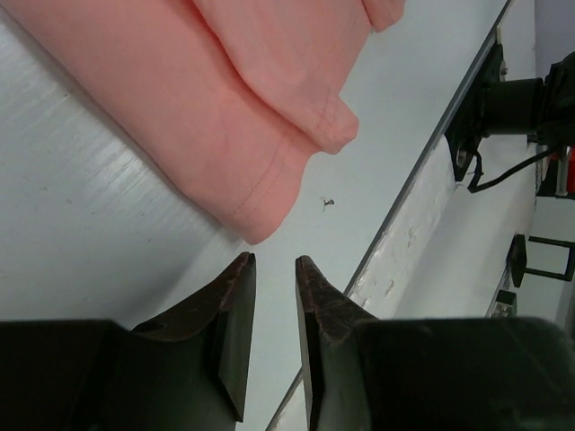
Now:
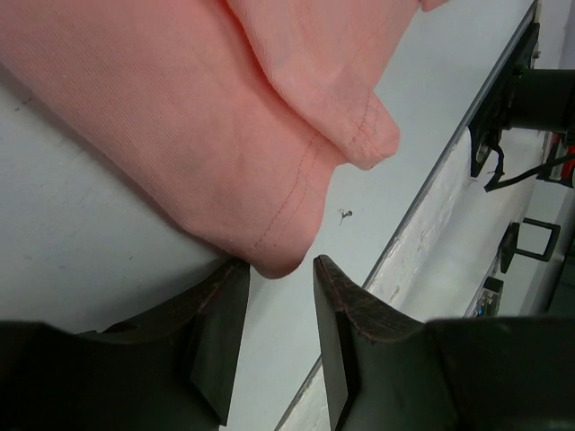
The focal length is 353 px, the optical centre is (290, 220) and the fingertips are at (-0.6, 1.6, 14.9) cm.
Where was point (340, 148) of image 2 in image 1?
[309, 135]
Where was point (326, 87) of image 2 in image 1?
[291, 86]
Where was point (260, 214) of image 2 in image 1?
[242, 184]
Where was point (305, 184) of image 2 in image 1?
[281, 164]
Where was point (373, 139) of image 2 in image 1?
[334, 125]
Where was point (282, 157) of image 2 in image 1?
[260, 140]
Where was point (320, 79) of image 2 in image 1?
[286, 80]
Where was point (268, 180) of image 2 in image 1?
[248, 157]
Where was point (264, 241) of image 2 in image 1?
[248, 205]
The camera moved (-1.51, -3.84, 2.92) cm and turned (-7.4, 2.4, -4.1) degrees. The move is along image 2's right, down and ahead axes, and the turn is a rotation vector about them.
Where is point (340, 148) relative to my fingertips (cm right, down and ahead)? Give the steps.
Match in image 1: (309, 135)
Lens distortion: small
Without the rotation = (309, 135) rotated by (7.4, -2.4, 4.1) degrees = (303, 86)
Parallax in y = 86 - 148 = -62 px
Pixels from centre = 86 - 220 = -134 px
Depth = (focal length * move down - pixels from centre * move ahead) / parallax = (353 * (-3.84) - (-134) * 2.92) / (-62) = (-1355.52 - (-391.28)) / (-62) = -964.24 / (-62) = 15.6 cm
Right of the camera = (x - centre x) * depth / focal length = (340 - 290) * 15.6 / 353 = 2.2 cm
Down from the camera = (y - centre y) * depth / focal length = (148 - 220) * 15.6 / 353 = -3.2 cm
Offset = (right, down, depth) - fingertips = (2.2, -3.2, 15.6) - (-0.6, 1.6, 14.9) = (2.8, -4.8, 0.7) cm
If I closed now, would that point be between the fingertips? no
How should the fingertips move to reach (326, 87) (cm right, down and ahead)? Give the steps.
Match in image 1: (291, 86)
Lens distortion: small
Without the rotation = (291, 86) rotated by (7.4, -2.4, 4.1) degrees = (288, 31)
Parallax in y = 31 - 87 = -56 px
Pixels from centre = 31 - 220 = -189 px
Depth = (focal length * move down - pixels from centre * move ahead) / parallax = (353 * (-3.84) - (-189) * 2.92) / (-56) = (-1355.52 - (-551.88)) / (-56) = -803.64 / (-56) = 14.4 cm
Right of the camera = (x - centre x) * depth / focal length = (326 - 290) * 14.4 / 353 = 1.5 cm
Down from the camera = (y - centre y) * depth / focal length = (87 - 220) * 14.4 / 353 = -5.4 cm
Offset = (right, down, depth) - fingertips = (1.5, -5.4, 14.4) - (-0.6, 1.6, 14.9) = (2.1, -7.0, -0.5) cm
If I closed now, would that point be between the fingertips? no
